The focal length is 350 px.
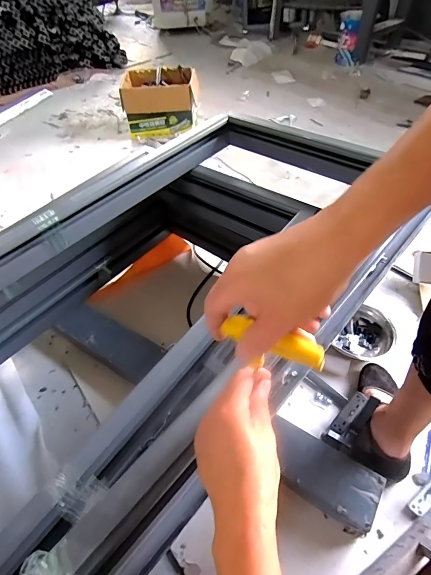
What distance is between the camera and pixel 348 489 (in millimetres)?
659

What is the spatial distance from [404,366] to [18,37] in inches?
102.05

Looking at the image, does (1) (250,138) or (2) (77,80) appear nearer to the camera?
(1) (250,138)

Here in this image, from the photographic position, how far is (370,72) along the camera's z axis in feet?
6.971

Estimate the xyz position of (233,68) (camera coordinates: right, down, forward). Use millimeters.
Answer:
(123, -1521, 2447)

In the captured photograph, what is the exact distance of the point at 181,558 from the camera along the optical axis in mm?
640

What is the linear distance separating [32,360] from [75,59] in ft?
7.322

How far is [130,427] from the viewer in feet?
1.586

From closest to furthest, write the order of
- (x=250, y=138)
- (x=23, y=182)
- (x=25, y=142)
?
(x=250, y=138)
(x=23, y=182)
(x=25, y=142)

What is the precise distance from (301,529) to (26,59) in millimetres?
2720

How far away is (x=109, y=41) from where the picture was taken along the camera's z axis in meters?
2.376

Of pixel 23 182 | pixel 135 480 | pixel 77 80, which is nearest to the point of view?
pixel 135 480

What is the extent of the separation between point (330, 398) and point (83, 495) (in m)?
0.598

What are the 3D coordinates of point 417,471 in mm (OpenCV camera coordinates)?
(416, 378, 725)

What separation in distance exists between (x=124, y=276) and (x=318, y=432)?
0.690 metres

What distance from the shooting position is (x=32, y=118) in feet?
6.575

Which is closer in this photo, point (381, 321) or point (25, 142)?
point (381, 321)

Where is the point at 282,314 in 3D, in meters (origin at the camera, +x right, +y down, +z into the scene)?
(0.045, 0.018, 0.237)

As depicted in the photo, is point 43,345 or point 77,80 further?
point 77,80

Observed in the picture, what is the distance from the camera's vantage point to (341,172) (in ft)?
2.503

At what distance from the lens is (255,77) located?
2392mm

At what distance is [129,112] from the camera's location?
5.445 feet

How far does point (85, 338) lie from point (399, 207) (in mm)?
848
